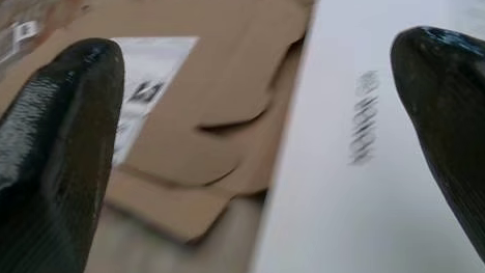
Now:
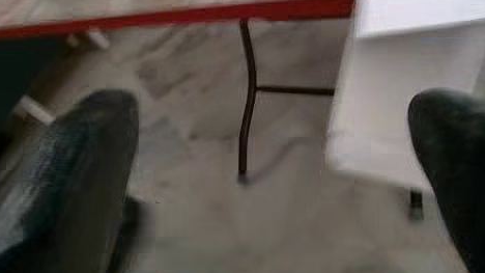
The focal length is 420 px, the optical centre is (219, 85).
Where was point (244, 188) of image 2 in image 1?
out of view
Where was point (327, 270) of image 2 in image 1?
out of view
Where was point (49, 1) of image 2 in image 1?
out of view
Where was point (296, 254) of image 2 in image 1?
out of view
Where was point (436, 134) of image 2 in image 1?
on the gripper
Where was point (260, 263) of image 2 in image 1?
out of view
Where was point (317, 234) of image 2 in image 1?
out of view
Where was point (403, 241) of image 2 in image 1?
out of view
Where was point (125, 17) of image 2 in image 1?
out of view
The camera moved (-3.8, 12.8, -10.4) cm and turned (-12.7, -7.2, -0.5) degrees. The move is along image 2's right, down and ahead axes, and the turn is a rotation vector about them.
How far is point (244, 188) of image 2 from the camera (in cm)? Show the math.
In image 1: out of view, so can't triangulate
Depth by eye: about 103.4 cm
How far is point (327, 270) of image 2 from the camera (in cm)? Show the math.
In image 1: out of view, so can't triangulate
Depth by eye: about 84.2 cm
